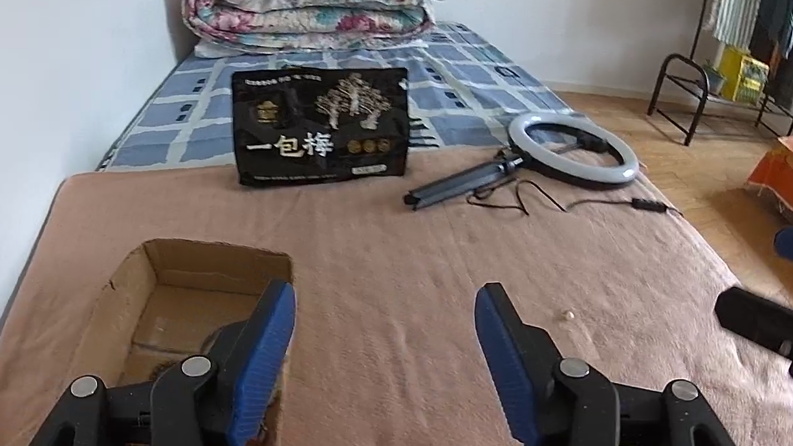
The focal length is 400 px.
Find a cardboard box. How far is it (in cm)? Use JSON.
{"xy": [159, 312], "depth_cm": 33.9}
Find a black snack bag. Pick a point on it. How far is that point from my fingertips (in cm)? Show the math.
Where the fingertips would meet: at (381, 291), depth ≈ 13.1 cm
Black snack bag: at (303, 125), depth ≈ 50.9 cm
Ahead = object depth − fingertip depth = 50.9 − 13.1 = 37.8 cm
Right of the fingertips ≈ -10.3 cm
Down from the fingertips ≈ -11.6 cm
Total distance = √(ahead² + right² + down²) = √(37.8² + (-10.3)² + (-11.6)²) = 40.9 cm
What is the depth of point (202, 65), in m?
0.997
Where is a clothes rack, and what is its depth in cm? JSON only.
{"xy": [698, 87], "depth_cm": 148.6}
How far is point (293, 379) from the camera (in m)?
0.311
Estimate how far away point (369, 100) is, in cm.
52.4
